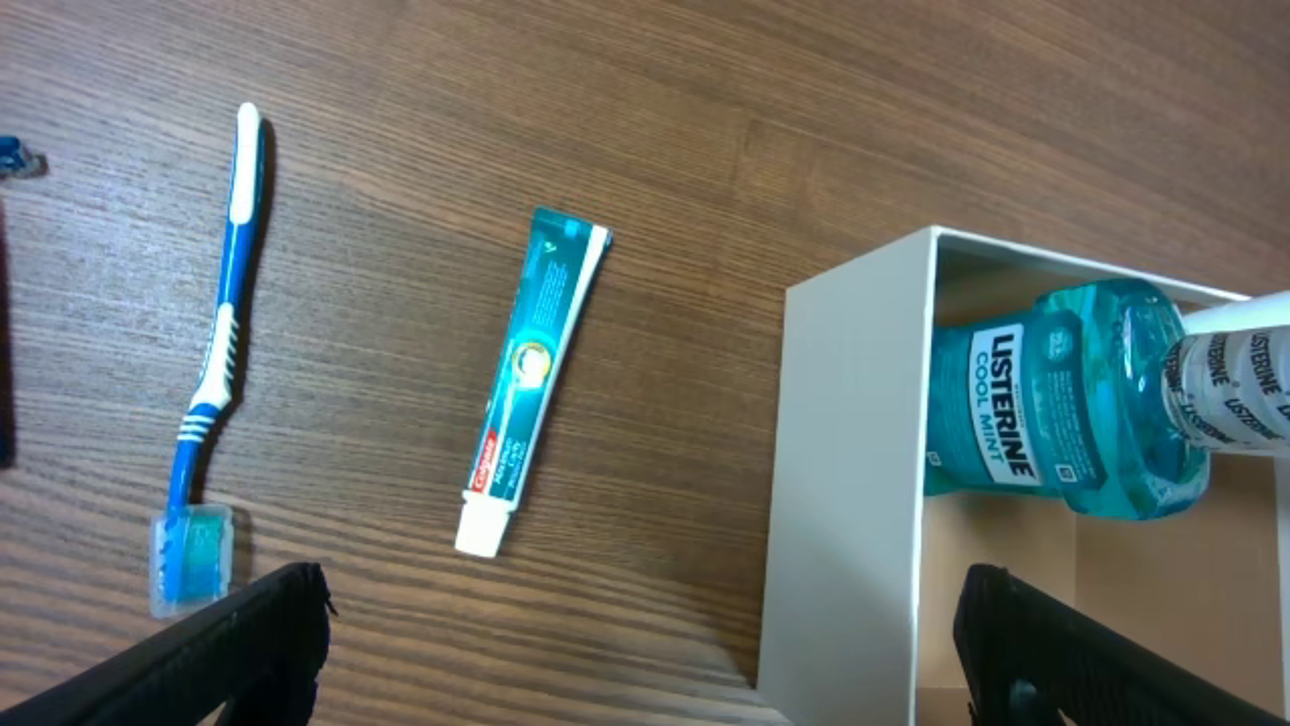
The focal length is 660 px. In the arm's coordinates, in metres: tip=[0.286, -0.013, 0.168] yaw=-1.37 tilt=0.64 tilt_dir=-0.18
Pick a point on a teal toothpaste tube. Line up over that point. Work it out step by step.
Teal toothpaste tube: pixel (567, 240)
Spot straight below the gripper: (523, 503)
Offset right in the picture ≈ 0.013 m
Offset up in the picture ≈ 0.110 m
Picture right, in the arm's axes = (cos(yaw), sin(yaw)) = (cos(-1.37), sin(-1.37)) = (0.199, -0.980)
Picture up, in the arm's axes = (-sin(yaw), cos(yaw)) = (0.980, 0.199)
Move = offset right * picture right + offset up * picture up = 0.013 * (0.199, -0.980) + 0.110 * (0.980, 0.199) = (0.110, 0.009) m
Target = tip + move = (0.286, -0.013) + (0.110, 0.009) = (0.396, -0.004) m
Distance to move = sqrt(0.110^2 + 0.009^2) = 0.110 m
Lined up before moving (within 0.02 m)? 0.110 >= 0.02, so no
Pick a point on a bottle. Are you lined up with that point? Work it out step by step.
Bottle: pixel (1085, 402)
Spot straight below the gripper: (523, 503)
Offset right in the picture ≈ 0.157 m
Offset up in the picture ≈ 0.038 m
Picture right, in the arm's axes = (cos(yaw), sin(yaw)) = (cos(-1.37), sin(-1.37)) = (0.199, -0.980)
Picture up, in the arm's axes = (-sin(yaw), cos(yaw)) = (0.980, 0.199)
Move = offset right * picture right + offset up * picture up = 0.157 * (0.199, -0.980) + 0.038 * (0.980, 0.199) = (0.068, -0.146) m
Target = tip + move = (0.286, -0.013) + (0.068, -0.146) = (0.354, -0.159) m
Distance to move = sqrt(0.068^2 + (-0.146)^2) = 0.161 m
Lined up (within 0.02 m)? 0.161 >= 0.02, so no
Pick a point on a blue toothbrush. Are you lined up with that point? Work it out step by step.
Blue toothbrush: pixel (190, 571)
Spot straight below the gripper: (523, 503)
Offset right in the picture ≈ -0.114 m
Offset up in the picture ≈ -0.022 m
Picture right, in the arm's axes = (cos(yaw), sin(yaw)) = (cos(-1.37), sin(-1.37)) = (0.199, -0.980)
Picture up, in the arm's axes = (-sin(yaw), cos(yaw)) = (0.980, 0.199)
Move = offset right * picture right + offset up * picture up = -0.114 * (0.199, -0.980) + (-0.022) * (0.980, 0.199) = (-0.044, 0.107) m
Target = tip + move = (0.286, -0.013) + (-0.044, 0.107) = (0.242, 0.094) m
Distance to move = sqrt((-0.044)^2 + 0.107^2) = 0.116 m
Lined up (within 0.02 m)? 0.116 >= 0.02, so no
